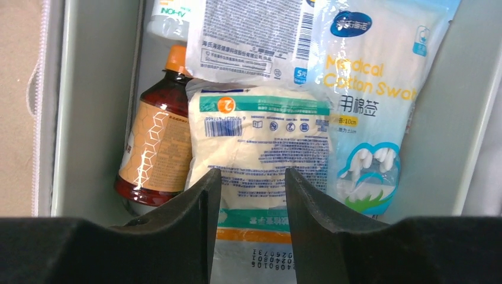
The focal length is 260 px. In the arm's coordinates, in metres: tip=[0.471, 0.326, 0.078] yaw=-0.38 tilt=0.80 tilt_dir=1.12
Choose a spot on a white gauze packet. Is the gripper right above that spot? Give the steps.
White gauze packet: pixel (260, 142)
Going straight down, the gripper lands at: (252, 171)
Error right in the picture: about 0.005 m
Error up in the picture: about 0.017 m
Picture right, in the arm's axes = (cos(yaw), sin(yaw)) = (cos(-0.38), sin(-0.38)) = (0.929, -0.371)
Picture up, in the arm's axes = (-sin(yaw), cos(yaw)) = (0.371, 0.929)
Move = error right * picture right + error up * picture up = 0.005 * (0.929, -0.371) + 0.017 * (0.371, 0.929) = (0.011, 0.014) m
Goal = tip + move = (0.471, 0.326) + (0.011, 0.014) = (0.482, 0.340) m
Distance to move = sqrt(0.011^2 + 0.014^2) = 0.018 m
Lined up (within 0.02 m)? 0.018 < 0.02, so yes
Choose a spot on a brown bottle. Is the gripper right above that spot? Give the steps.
Brown bottle: pixel (157, 142)
Going straight down, the gripper lands at: (252, 171)
Error right in the picture: about -0.056 m
Error up in the picture: about 0.018 m
Picture right, in the arm's axes = (cos(yaw), sin(yaw)) = (cos(-0.38), sin(-0.38)) = (0.929, -0.371)
Picture up, in the arm's axes = (-sin(yaw), cos(yaw)) = (0.371, 0.929)
Move = error right * picture right + error up * picture up = -0.056 * (0.929, -0.371) + 0.018 * (0.371, 0.929) = (-0.045, 0.037) m
Goal = tip + move = (0.471, 0.326) + (-0.045, 0.037) = (0.426, 0.363) m
Distance to move = sqrt((-0.045)^2 + 0.037^2) = 0.058 m
Lined up (within 0.02 m)? 0.058 >= 0.02, so no
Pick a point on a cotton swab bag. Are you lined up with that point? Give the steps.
Cotton swab bag: pixel (370, 106)
Going straight down, the gripper lands at: (252, 171)
Error right in the picture: about 0.077 m
Error up in the picture: about 0.039 m
Picture right, in the arm's axes = (cos(yaw), sin(yaw)) = (cos(-0.38), sin(-0.38)) = (0.929, -0.371)
Picture up, in the arm's axes = (-sin(yaw), cos(yaw)) = (0.371, 0.929)
Move = error right * picture right + error up * picture up = 0.077 * (0.929, -0.371) + 0.039 * (0.371, 0.929) = (0.086, 0.008) m
Goal = tip + move = (0.471, 0.326) + (0.086, 0.008) = (0.557, 0.334) m
Distance to move = sqrt(0.086^2 + 0.008^2) = 0.086 m
Lined up (within 0.02 m)? 0.086 >= 0.02, so no
